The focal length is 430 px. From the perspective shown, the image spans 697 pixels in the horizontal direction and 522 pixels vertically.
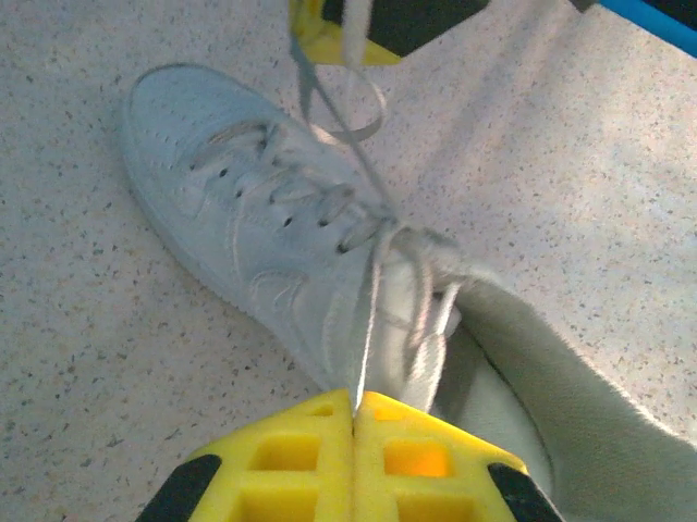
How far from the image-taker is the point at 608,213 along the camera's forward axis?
0.305 m

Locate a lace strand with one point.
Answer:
[370,315]

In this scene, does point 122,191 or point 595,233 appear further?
point 595,233

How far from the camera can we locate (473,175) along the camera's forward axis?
0.958 ft

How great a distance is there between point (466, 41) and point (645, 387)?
0.293 m

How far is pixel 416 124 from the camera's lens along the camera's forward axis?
0.990 feet

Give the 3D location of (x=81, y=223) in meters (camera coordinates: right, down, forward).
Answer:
(-0.139, -0.019, 0.218)

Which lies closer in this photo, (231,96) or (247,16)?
(231,96)

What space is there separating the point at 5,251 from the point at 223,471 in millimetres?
209

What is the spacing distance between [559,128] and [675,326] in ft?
0.546

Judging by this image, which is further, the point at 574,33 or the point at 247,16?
the point at 574,33

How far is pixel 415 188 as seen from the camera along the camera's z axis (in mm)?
276

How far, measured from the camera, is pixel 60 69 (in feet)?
0.842

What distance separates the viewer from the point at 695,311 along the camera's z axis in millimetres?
282

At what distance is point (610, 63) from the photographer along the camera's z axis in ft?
1.285

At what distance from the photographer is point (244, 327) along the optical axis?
213 mm

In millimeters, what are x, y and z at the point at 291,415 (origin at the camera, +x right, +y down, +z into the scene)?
(-10, 28, 77)

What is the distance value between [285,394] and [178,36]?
25.1 centimetres
